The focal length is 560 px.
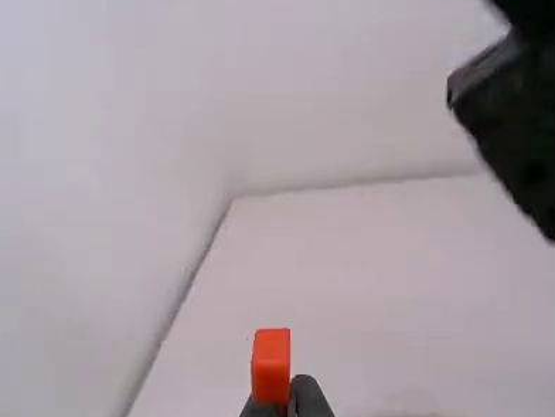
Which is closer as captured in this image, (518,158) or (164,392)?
(518,158)

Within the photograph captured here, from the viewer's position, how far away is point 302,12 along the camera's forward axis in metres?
0.871

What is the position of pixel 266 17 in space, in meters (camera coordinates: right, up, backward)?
(-0.017, 0.305, -0.885)

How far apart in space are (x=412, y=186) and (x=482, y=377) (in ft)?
1.435

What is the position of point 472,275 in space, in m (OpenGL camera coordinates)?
(0.257, -0.089, -0.725)

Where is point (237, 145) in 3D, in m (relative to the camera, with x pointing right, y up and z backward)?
(-0.074, 0.116, -1.021)

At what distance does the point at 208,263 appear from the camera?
0.892 meters

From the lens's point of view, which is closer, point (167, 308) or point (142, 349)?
point (142, 349)

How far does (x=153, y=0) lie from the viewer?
0.850 m

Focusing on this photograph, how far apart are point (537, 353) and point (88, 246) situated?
517mm

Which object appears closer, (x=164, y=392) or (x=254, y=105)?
(x=164, y=392)

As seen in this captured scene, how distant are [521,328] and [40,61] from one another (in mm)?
614

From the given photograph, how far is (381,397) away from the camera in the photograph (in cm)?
58.7

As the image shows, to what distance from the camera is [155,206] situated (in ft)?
2.610

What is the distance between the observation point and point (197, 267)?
2.956 ft

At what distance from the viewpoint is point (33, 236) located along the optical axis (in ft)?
1.847

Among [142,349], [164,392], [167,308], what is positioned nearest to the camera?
[164,392]

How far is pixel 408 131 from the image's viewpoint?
3.088ft

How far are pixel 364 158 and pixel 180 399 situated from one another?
533 millimetres

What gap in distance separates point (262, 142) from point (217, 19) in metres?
0.229

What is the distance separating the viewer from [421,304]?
0.700 m

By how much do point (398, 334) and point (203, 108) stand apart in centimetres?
53.8

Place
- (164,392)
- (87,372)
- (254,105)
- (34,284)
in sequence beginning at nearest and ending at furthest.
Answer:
1. (34,284)
2. (87,372)
3. (164,392)
4. (254,105)
